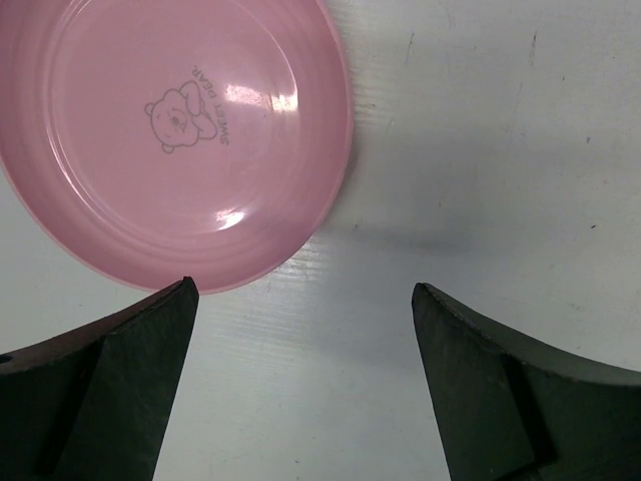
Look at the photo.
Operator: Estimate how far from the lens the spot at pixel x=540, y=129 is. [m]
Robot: 0.217 meters
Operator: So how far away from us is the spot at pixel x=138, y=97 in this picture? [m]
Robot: 0.230 meters
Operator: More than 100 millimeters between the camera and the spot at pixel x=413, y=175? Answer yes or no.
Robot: Yes
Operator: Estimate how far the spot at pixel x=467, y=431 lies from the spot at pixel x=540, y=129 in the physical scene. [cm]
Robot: 18.5 centimeters
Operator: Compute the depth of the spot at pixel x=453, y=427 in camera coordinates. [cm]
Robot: 10.5 centimeters
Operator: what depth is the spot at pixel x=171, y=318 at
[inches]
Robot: 4.9 inches
